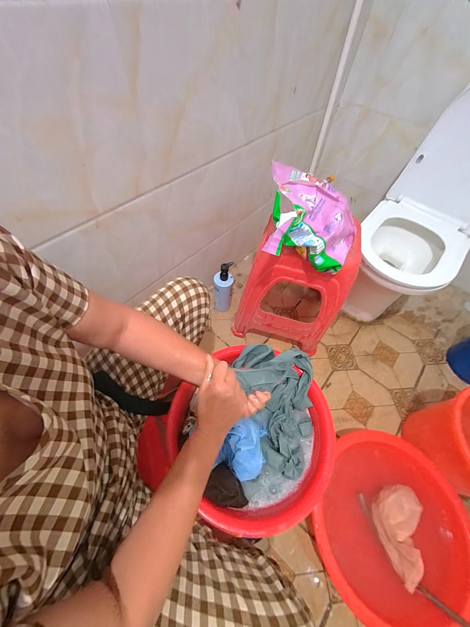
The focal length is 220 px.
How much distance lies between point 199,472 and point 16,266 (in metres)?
0.349

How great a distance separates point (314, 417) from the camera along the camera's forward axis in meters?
0.522

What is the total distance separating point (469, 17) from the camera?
70.9cm

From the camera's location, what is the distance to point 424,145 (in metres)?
0.794

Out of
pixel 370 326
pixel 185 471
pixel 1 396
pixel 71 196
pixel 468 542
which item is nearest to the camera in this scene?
pixel 1 396

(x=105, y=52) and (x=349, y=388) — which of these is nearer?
(x=105, y=52)

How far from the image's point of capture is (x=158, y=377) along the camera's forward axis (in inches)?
18.97

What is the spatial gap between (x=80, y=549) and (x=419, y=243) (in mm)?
1290

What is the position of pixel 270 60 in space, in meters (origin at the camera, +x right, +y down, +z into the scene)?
(0.103, -0.734, 0.646)

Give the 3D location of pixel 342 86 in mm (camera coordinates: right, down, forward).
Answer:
(477, -1011, 990)

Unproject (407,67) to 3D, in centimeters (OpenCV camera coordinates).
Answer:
(67.2, -95.6, 86.4)

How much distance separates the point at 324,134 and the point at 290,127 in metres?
0.296

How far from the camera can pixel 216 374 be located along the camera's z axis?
0.384m

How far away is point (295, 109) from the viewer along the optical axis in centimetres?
83.9

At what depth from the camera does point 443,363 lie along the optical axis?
978 millimetres

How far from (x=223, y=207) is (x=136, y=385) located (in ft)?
2.378

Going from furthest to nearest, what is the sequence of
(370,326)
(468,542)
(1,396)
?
(370,326) → (468,542) → (1,396)

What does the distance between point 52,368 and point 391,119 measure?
1.461m

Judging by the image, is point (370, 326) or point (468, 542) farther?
point (370, 326)

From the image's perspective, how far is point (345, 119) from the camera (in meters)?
1.042

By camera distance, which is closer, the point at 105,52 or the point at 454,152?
the point at 105,52

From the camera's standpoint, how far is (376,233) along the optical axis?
98.0 cm

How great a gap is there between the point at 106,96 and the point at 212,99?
0.825ft
